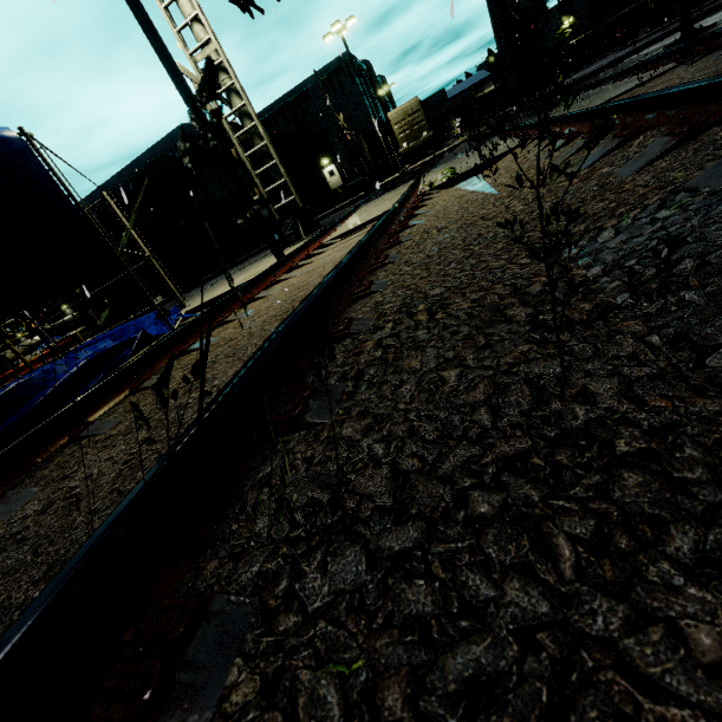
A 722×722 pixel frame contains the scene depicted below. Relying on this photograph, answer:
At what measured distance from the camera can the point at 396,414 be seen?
1.09 meters

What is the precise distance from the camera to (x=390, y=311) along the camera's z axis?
183 cm

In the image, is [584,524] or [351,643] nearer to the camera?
[351,643]

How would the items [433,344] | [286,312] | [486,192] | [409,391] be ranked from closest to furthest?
[409,391] → [433,344] → [286,312] → [486,192]

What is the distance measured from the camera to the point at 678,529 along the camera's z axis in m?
0.58

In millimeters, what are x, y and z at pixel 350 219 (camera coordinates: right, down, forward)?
(-257, -3599, 9604)

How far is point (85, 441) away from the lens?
250cm

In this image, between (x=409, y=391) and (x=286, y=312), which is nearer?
(x=409, y=391)

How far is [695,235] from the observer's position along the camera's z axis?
1297 millimetres

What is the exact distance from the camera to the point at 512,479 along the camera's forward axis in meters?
0.77

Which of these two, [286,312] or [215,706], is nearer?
[215,706]

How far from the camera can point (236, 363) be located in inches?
95.9

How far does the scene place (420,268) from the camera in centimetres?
233

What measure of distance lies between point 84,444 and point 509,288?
268 cm

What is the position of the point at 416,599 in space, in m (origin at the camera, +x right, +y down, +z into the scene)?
(0.09, 0.39, 0.62)

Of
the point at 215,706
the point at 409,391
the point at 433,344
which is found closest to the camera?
the point at 215,706

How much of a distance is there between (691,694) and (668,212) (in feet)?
5.51

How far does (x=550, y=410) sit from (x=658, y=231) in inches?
42.5

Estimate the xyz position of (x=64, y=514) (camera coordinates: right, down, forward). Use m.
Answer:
(-1.25, 0.65, 1.62)

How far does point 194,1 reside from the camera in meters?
8.52

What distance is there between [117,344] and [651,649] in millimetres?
6529

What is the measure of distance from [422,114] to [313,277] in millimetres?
30640

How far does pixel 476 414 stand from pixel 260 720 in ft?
2.38
